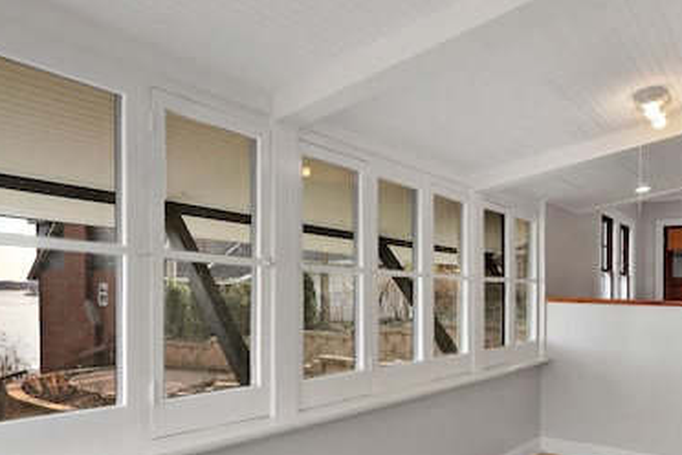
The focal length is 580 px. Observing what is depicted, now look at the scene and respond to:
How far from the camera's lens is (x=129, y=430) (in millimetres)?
1982

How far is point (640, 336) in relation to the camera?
428cm

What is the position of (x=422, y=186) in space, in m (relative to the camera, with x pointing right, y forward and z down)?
(0.50, 3.53, -0.24)

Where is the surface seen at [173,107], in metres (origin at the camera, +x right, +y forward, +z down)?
(-0.60, 2.24, -0.43)

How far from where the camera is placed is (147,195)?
2117 millimetres

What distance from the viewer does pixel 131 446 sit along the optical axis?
197cm

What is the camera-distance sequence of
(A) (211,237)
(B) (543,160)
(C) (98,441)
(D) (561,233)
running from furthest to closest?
1. (D) (561,233)
2. (B) (543,160)
3. (A) (211,237)
4. (C) (98,441)

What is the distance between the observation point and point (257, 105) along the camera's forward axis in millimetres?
2513

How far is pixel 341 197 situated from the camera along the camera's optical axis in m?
2.98

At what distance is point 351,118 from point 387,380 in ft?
4.59

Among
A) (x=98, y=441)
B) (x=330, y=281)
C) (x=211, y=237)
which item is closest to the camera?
(x=98, y=441)

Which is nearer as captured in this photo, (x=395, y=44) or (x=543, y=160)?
(x=395, y=44)

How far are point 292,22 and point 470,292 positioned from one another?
7.81 feet

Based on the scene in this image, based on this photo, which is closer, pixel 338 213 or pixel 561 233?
pixel 338 213

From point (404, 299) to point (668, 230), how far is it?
17.0 feet

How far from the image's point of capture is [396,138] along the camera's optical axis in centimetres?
318

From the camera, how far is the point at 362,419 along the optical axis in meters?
2.85

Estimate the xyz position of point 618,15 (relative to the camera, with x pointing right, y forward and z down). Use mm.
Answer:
(1044, 2189, -785)

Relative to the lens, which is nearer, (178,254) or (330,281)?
(178,254)

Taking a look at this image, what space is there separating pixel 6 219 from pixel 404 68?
1.41 metres

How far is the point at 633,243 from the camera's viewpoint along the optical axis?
275 inches

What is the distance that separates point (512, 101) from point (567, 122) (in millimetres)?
494

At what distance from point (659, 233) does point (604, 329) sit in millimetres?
3214
